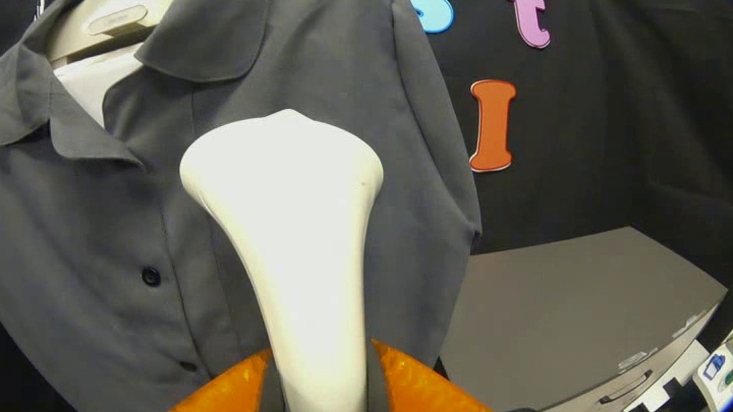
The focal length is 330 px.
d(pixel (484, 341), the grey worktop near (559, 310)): 12.4 centimetres.
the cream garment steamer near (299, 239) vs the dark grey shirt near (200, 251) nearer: The cream garment steamer.
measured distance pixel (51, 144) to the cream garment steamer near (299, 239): 20.3 centimetres.
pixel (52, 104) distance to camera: 14.0 centimetres.
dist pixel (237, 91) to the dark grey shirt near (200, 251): 12.6 centimetres.
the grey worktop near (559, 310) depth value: 35.0 centimetres.
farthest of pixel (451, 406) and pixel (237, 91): Pixel (237, 91).
